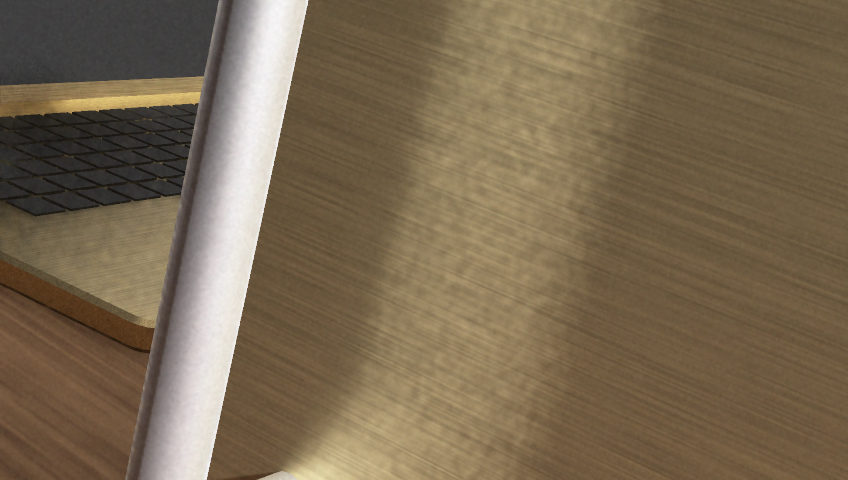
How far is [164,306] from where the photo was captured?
0.639 ft

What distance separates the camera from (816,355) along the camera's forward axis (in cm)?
18.3

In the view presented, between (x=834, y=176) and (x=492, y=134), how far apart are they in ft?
0.159

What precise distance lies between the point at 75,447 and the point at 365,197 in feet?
0.752

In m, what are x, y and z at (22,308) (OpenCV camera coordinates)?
(-0.138, 0.024, 0.507)

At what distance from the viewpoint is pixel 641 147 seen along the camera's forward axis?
0.633 feet

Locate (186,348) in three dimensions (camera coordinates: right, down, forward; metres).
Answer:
(-0.031, 0.014, 0.194)

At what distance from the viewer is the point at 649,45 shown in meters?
0.191

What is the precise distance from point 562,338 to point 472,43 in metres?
0.043

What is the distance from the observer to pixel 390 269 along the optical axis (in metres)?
0.217

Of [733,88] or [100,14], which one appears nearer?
[733,88]

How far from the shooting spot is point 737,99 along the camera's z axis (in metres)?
0.185

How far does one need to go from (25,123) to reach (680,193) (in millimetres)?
545

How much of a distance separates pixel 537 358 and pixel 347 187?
39mm

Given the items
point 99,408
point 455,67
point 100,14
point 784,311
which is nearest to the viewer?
point 784,311

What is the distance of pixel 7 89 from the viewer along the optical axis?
718 mm

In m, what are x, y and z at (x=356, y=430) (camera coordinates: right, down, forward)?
(-0.010, 0.029, 0.224)

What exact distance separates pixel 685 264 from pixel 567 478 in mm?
36

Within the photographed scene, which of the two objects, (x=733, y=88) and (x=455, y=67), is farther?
(x=455, y=67)

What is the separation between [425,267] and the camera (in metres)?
0.214

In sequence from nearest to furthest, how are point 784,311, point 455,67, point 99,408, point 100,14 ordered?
point 784,311 → point 455,67 → point 99,408 → point 100,14

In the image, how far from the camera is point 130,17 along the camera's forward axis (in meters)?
0.788

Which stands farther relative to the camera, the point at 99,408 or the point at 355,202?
the point at 99,408
